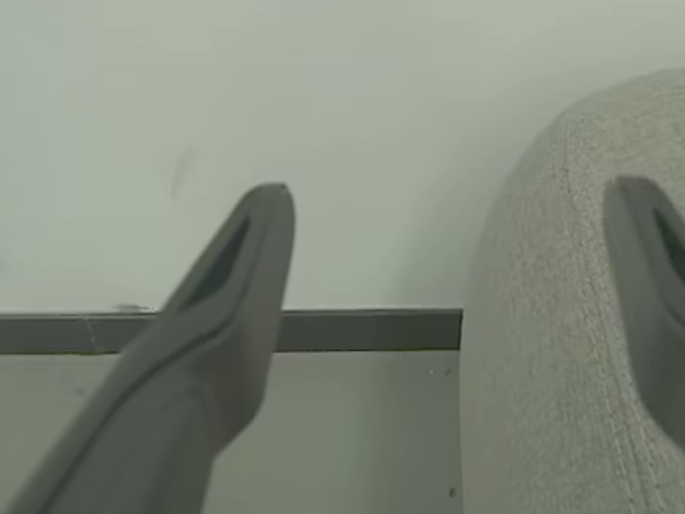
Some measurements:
How far is the spot at pixel 160,24 from the spot at pixel 163,428? Measure in inches.
16.6 inches.
What distance is the spot at pixel 163,428 from the camera at? Measure in inches.
3.0 inches.
How far does the spot at pixel 538,316 lie from the point of view of this shot? Measure in inches.
10.9 inches.
Need depth of the spot at pixel 171,487 from the camera. Measure in inches.
3.0 inches.
For this image, determine the depth of the spot at pixel 11,411. Measure in inches.
25.3 inches.
Depth check: which is nearer the camera, the spot at pixel 160,24 or the spot at pixel 310,474?
The spot at pixel 160,24.
